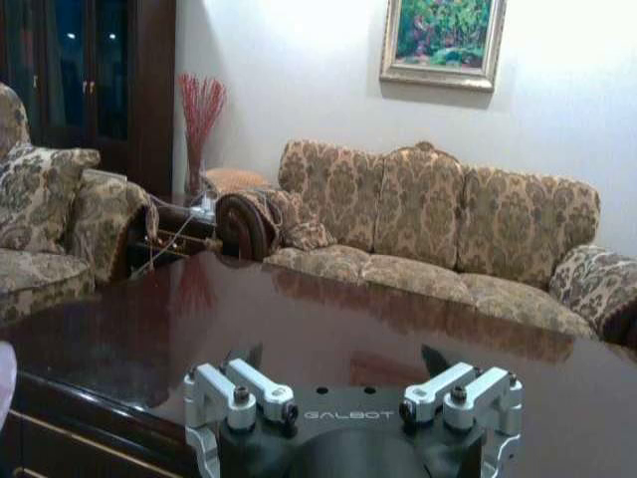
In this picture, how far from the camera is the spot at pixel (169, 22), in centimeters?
276.1 cm.

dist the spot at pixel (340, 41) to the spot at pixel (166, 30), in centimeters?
149.5 cm.

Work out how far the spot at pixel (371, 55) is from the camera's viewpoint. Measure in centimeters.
246.6 cm.

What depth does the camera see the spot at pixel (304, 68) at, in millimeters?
2604 mm.

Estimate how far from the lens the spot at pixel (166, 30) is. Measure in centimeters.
273.7 cm.

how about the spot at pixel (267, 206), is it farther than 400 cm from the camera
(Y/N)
N.

